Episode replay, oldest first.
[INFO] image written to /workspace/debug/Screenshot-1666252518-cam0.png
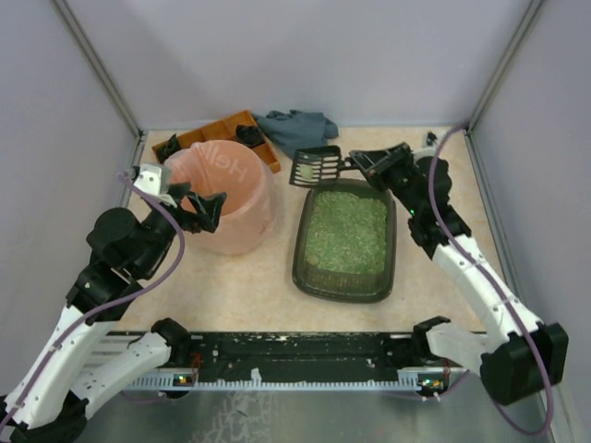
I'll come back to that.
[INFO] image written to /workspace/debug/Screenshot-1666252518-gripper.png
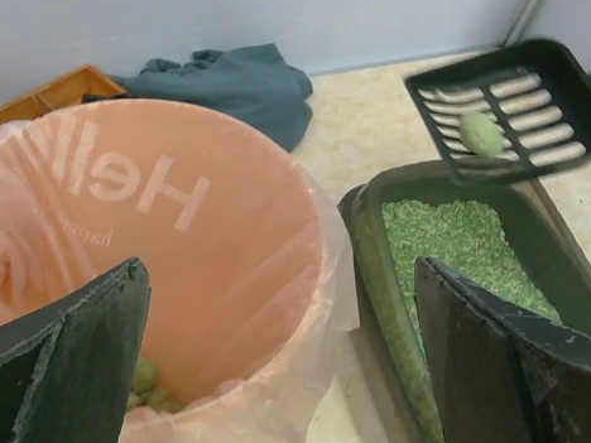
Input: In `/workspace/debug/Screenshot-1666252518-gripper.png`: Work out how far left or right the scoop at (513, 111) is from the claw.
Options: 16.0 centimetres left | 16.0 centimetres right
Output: 16.0 centimetres right
